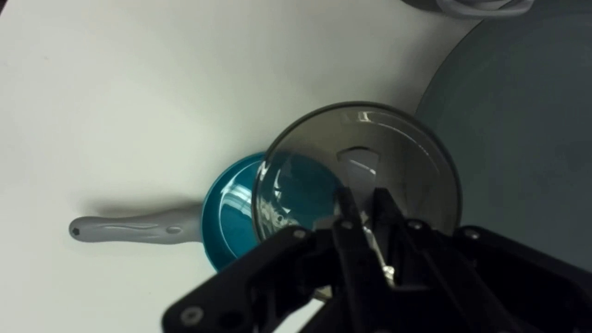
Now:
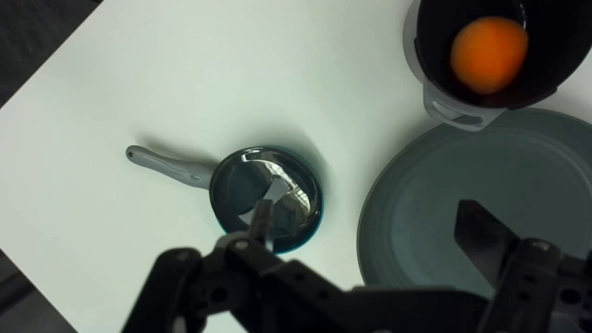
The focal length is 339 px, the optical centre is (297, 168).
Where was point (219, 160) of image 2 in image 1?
[201, 196]
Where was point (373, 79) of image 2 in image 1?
[355, 26]
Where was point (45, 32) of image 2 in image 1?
out of view
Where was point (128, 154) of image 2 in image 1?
[73, 232]
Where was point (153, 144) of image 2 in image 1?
[105, 209]
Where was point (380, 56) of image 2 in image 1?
out of view
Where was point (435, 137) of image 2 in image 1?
[456, 66]
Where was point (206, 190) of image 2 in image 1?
[194, 242]
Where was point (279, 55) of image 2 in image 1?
[229, 38]
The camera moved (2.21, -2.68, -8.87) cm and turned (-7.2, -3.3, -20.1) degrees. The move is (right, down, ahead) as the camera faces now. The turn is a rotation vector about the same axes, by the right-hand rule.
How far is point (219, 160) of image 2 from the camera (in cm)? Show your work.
Match in image 1: (201, 196)
Lens distortion: small
Corrected for the turn = (201, 196) rotated by (7.2, 3.3, 20.1) degrees = (225, 123)
Disparity in y = 123 - 160 = -37 px
Pixels from centre = 123 - 168 = -45 px
Depth = (focal length * move down - pixels from centre * move ahead) / disparity = (339 * (-2.68) - (-45) * (-8.87)) / (-37) = (-908.52 - 399.15) / (-37) = -1307.67 / (-37) = 35.3 cm
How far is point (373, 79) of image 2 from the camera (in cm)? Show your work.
Match in image 1: (355, 26)
Lens distortion: small
Corrected for the turn = (355, 26) rotated by (7.2, 3.3, 20.1) degrees = (436, 6)
Disparity in y = 6 - 79 = -73 px
Pixels from centre = 6 - 168 = -162 px
Depth = (focal length * move down - pixels from centre * move ahead) / disparity = (339 * (-2.68) - (-162) * (-8.87)) / (-73) = (-908.52 - 1436.94) / (-73) = -2345.46 / (-73) = 32.1 cm
